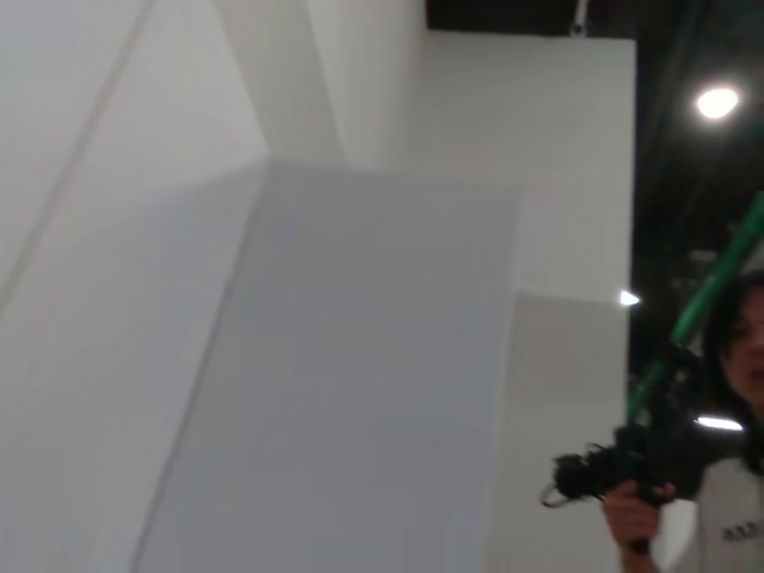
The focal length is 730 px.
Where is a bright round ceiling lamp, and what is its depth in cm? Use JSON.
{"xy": [718, 102], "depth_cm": 341.2}
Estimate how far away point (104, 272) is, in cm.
69.4
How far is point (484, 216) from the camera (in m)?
1.041
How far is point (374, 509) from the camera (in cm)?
84.1
